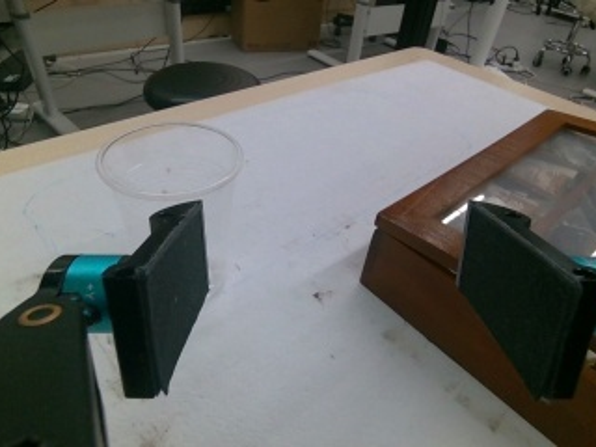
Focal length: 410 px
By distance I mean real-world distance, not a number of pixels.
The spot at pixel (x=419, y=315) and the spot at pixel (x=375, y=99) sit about 34cm from each other.
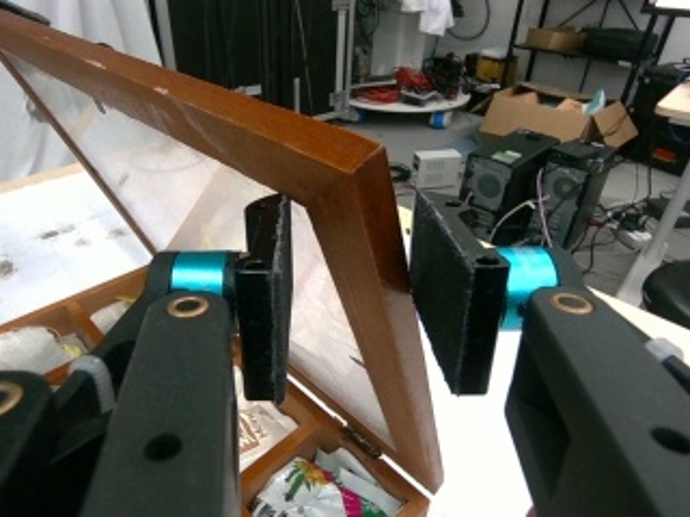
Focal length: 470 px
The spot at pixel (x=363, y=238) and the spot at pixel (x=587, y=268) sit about 180cm from each other.
